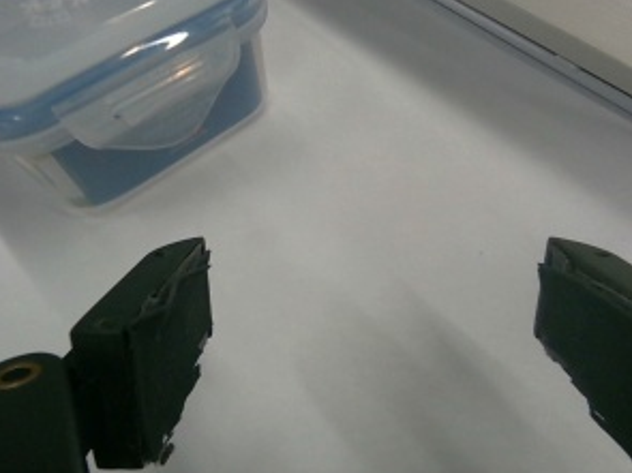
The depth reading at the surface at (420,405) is 12.2 centimeters.
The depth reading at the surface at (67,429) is 5.4 centimeters.
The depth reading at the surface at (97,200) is 15.2 centimeters.
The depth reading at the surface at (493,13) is 18.3 centimeters.
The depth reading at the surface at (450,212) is 15.1 centimeters.
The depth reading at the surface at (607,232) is 14.4 centimeters.
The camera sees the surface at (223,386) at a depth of 12.7 centimeters.
